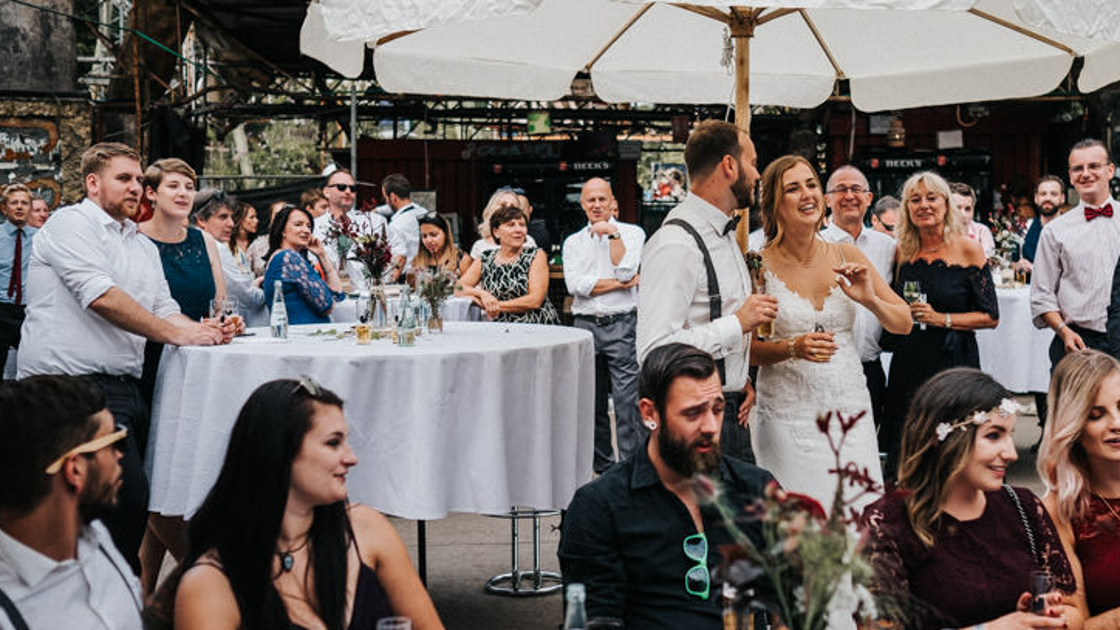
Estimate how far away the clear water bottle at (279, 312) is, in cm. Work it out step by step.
Opposite edges: (275, 280), (281, 339)
True size ~ 27.4 cm
Size in pixels = sqrt((281 - 275)**2 + (339 - 280)**2) = 59 px
Focal length ~ 1270 px
Depth = focal length * true size / size in pixels = 1270 * 27.4 / 59 = 589.8 cm
